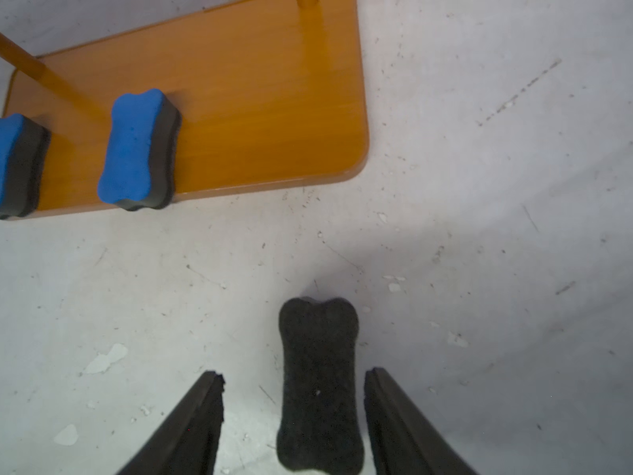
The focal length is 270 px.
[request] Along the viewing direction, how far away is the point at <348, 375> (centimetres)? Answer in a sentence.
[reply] It's 12.4 cm away.
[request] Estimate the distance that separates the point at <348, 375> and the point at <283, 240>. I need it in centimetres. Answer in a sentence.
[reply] It's about 7.7 cm.
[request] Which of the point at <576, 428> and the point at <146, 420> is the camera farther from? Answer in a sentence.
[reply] The point at <146, 420> is the more distant one.
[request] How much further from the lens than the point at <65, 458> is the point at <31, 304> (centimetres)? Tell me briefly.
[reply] Roughly 2.5 cm.
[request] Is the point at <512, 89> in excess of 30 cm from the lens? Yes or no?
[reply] no
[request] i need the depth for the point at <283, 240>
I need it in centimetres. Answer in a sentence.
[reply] It's roughly 16.2 cm from the lens.
